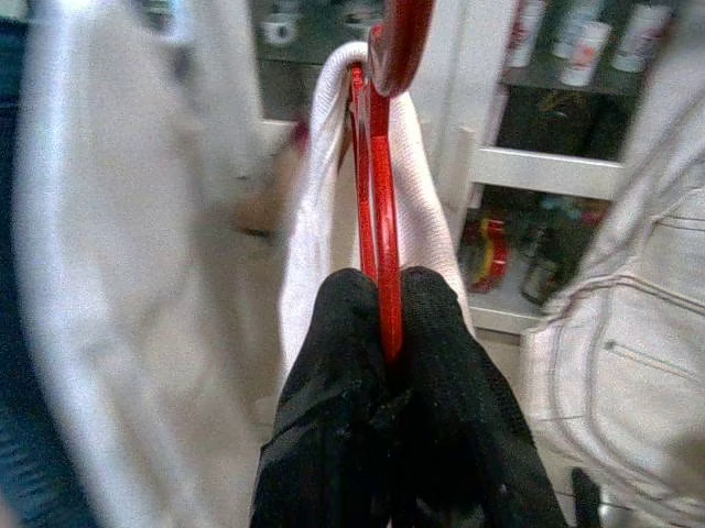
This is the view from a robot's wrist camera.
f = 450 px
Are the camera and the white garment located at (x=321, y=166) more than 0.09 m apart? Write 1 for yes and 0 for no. 1
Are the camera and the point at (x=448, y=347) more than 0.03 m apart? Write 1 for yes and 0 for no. 1
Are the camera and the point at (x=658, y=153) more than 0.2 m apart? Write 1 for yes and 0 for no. 1
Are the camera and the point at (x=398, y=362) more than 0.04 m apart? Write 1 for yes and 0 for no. 1
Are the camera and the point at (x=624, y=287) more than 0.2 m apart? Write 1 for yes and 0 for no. 1
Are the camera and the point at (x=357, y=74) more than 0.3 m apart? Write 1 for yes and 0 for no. 0
